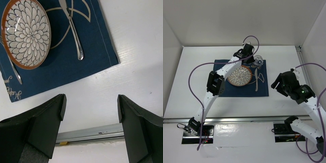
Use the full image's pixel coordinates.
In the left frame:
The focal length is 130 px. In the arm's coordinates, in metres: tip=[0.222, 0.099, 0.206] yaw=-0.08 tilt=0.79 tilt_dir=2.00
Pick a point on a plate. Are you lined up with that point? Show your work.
Plate: at (25, 34)
Spot straight below the gripper: (130, 73)
Offset right in the image ≈ -0.332 m
Offset up in the image ≈ 0.110 m
Image right, in the arm's axes = (cos(yaw), sin(yaw)) = (cos(-0.08), sin(-0.08)) = (0.997, -0.080)
Image up, in the arm's axes = (-sin(yaw), cos(yaw)) = (0.080, 0.997)
Move = offset right × image right + offset up × image up = -0.332 × (0.997, -0.080) + 0.110 × (0.080, 0.997) = (-0.322, 0.136) m
Target = tip + move = (0.222, 0.099) + (-0.322, 0.136) = (-0.100, 0.235) m
Distance to move = √((-0.322)² + 0.136²) = 0.350 m
Lined up (within 0.02 m)? 0.350 ≥ 0.02, so no
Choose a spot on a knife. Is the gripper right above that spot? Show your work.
Knife: at (72, 29)
Spot straight below the gripper: (130, 73)
Offset right in the image ≈ -0.157 m
Offset up in the image ≈ 0.113 m
Image right, in the arm's axes = (cos(yaw), sin(yaw)) = (cos(-0.08), sin(-0.08)) = (0.997, -0.080)
Image up, in the arm's axes = (-sin(yaw), cos(yaw)) = (0.080, 0.997)
Move = offset right × image right + offset up × image up = -0.157 × (0.997, -0.080) + 0.113 × (0.080, 0.997) = (-0.147, 0.125) m
Target = tip + move = (0.222, 0.099) + (-0.147, 0.125) = (0.075, 0.224) m
Distance to move = √((-0.147)² + 0.125²) = 0.193 m
Lined up (within 0.02 m)? 0.193 ≥ 0.02, so no
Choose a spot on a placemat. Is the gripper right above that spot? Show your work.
Placemat: at (86, 57)
Spot straight below the gripper: (130, 73)
Offset right in the image ≈ -0.116 m
Offset up in the image ≈ 0.037 m
Image right, in the arm's axes = (cos(yaw), sin(yaw)) = (cos(-0.08), sin(-0.08)) = (0.997, -0.080)
Image up, in the arm's axes = (-sin(yaw), cos(yaw)) = (0.080, 0.997)
Move = offset right × image right + offset up × image up = -0.116 × (0.997, -0.080) + 0.037 × (0.080, 0.997) = (-0.113, 0.046) m
Target = tip + move = (0.222, 0.099) + (-0.113, 0.046) = (0.109, 0.145) m
Distance to move = √((-0.113)² + 0.046²) = 0.122 m
Lined up (within 0.02 m)? 0.122 ≥ 0.02, so no
